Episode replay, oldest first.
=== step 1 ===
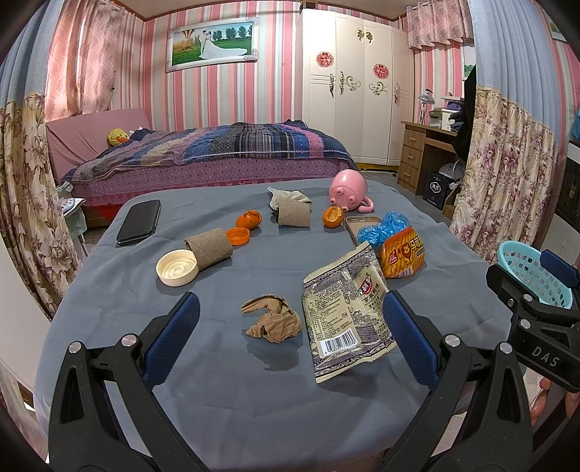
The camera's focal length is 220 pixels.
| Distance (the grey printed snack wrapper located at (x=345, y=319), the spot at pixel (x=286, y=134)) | 1.3 m |
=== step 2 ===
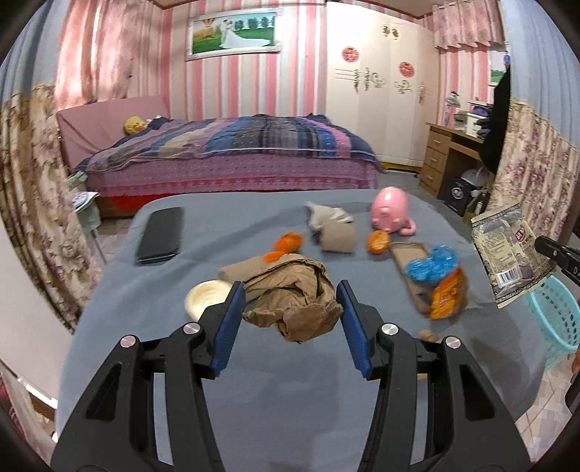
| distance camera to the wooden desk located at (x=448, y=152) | 1.7 m |
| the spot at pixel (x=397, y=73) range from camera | 2.0 m |
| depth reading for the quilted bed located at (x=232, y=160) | 1.2 m |
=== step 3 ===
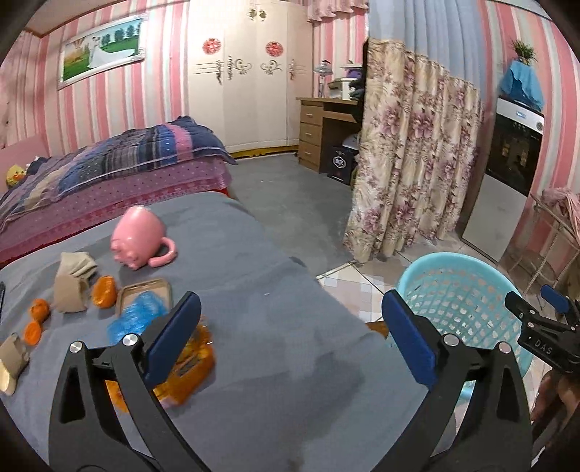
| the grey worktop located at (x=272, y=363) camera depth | 0.2 m |
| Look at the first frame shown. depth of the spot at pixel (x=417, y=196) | 2.0 m |
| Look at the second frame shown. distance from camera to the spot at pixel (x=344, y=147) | 1.2 m |
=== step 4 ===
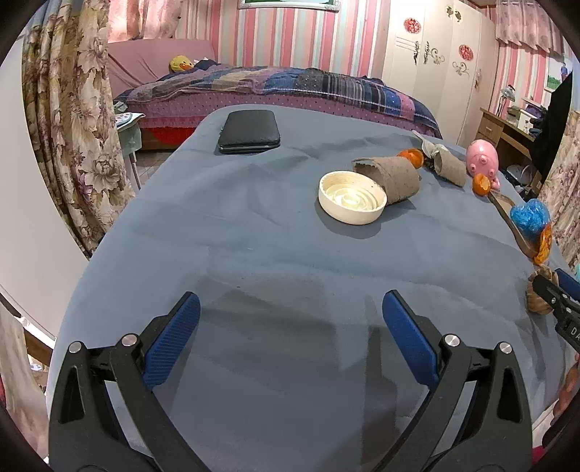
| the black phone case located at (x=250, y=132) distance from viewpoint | 0.3 m |
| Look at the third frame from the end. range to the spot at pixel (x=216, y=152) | 1.2 m |
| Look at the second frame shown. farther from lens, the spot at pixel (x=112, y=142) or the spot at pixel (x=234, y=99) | the spot at pixel (x=234, y=99) |
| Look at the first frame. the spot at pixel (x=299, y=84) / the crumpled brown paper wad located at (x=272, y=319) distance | 3.0 m |
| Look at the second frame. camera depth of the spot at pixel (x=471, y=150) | 1.3 m |
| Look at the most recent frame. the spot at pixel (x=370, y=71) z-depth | 2.3 m |
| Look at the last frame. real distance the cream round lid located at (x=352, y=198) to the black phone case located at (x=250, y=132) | 0.2 m |
